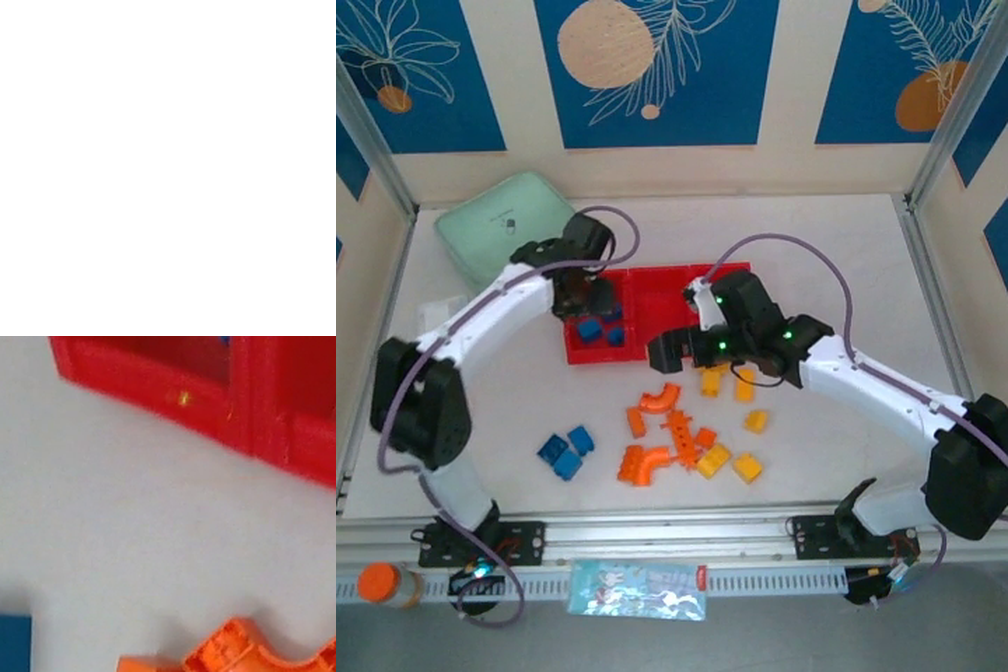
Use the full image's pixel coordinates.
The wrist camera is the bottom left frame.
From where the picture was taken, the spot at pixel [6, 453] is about 14.0 in away.
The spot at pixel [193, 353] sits 11.9 in from the camera.
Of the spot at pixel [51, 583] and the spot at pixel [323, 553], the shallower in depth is the spot at pixel [323, 553].
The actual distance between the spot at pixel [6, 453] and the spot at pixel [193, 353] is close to 5.2 in.
